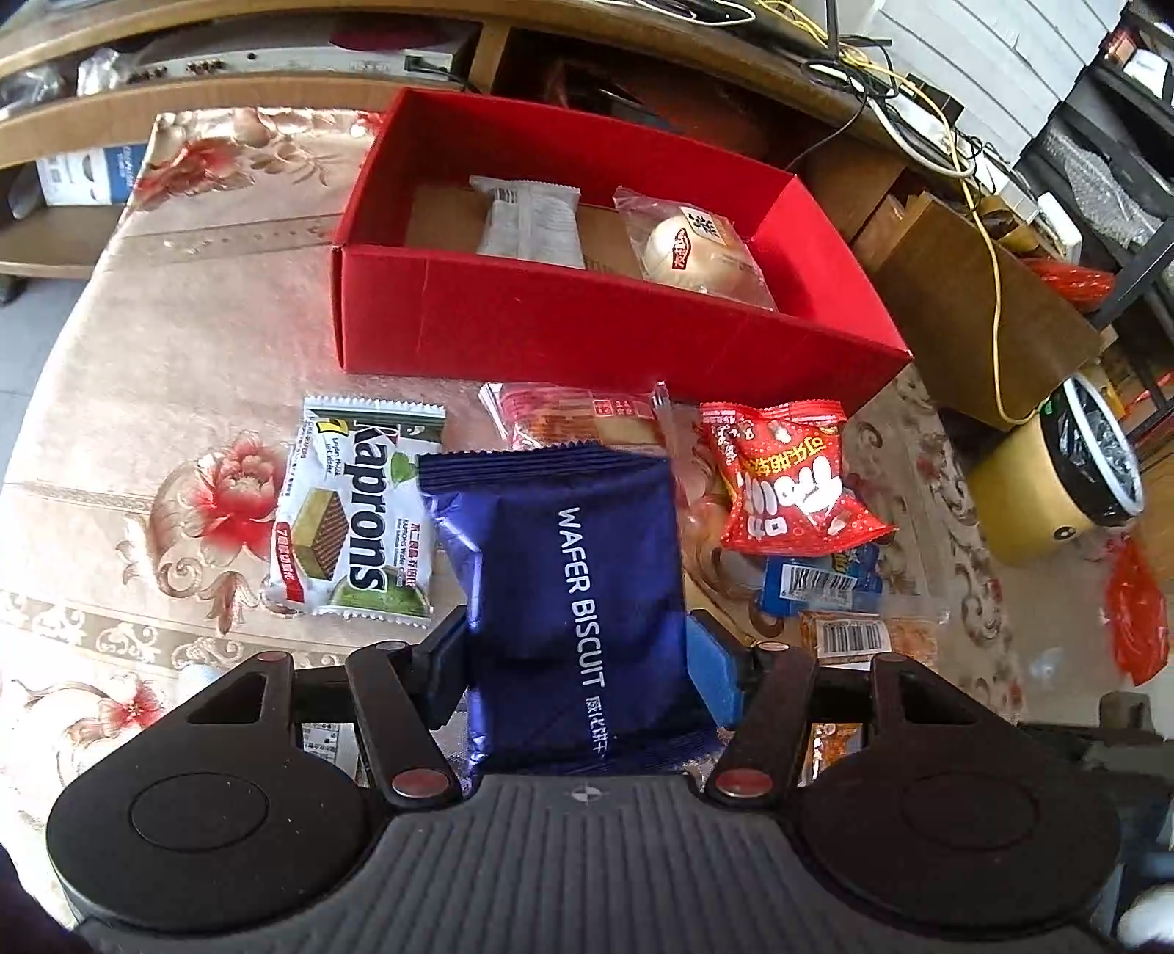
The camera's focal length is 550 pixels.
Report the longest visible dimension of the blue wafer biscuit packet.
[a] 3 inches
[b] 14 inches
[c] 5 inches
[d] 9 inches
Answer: a
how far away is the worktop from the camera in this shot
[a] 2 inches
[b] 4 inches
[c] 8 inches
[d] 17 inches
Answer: c
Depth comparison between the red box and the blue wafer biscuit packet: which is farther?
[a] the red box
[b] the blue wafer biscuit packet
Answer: a
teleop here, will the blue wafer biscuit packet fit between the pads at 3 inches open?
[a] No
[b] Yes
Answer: b
